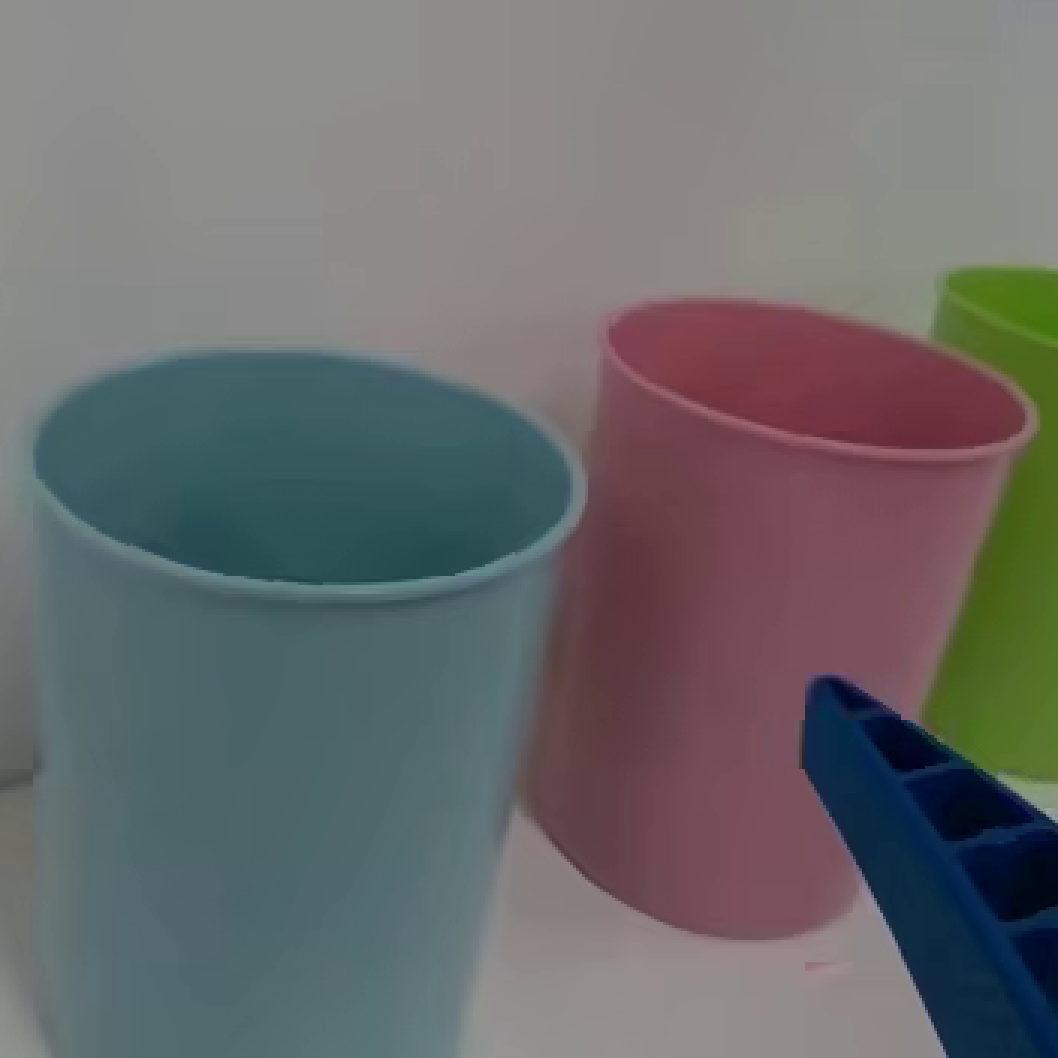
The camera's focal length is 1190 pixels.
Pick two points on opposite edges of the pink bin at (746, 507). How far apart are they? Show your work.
Physical span ≈ 26.4 cm
Edge pixels: (618, 892), (843, 320)
Span in pixels = sqrt((843 - 618)^2 + (892 - 320)^2) = 615 px
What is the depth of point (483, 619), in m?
0.305
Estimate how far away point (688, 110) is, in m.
0.543
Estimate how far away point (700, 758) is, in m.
0.455
